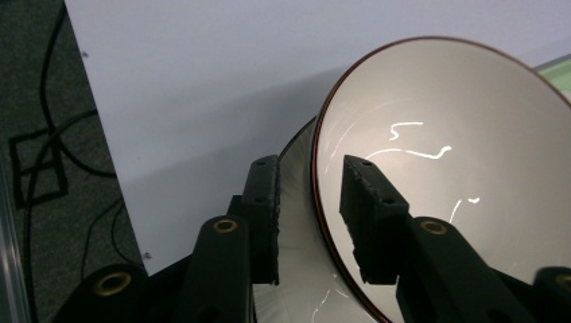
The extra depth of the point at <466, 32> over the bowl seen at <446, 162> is 0.073m.
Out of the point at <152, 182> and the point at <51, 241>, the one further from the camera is the point at <51, 241>.
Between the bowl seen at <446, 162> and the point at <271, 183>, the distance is 0.103m.
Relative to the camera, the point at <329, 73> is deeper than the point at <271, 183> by 0.109m.
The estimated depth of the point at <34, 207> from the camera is 0.771m.
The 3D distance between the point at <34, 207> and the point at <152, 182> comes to 0.861m.
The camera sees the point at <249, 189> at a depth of 0.085m.
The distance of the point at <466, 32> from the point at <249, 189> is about 0.225m.
